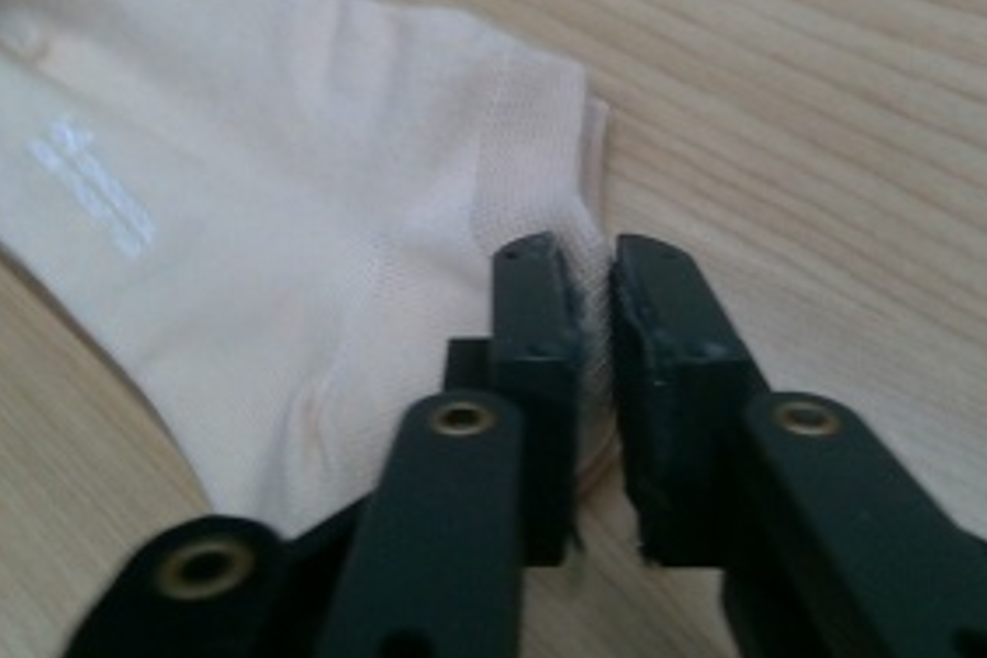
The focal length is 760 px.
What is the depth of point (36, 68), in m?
0.169
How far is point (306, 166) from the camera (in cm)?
13.2
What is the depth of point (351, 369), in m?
0.098
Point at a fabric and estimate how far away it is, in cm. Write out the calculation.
Location: (253, 152)
Edges: (78, 316), (430, 11)
Size in the image = sqrt((430 - 78)**2 + (316 - 11)**2) = 466 px
True size ~ 8.2 cm
Depth = focal length * true size / size in the image = 760 * 8.2 / 466 = 13.4 cm
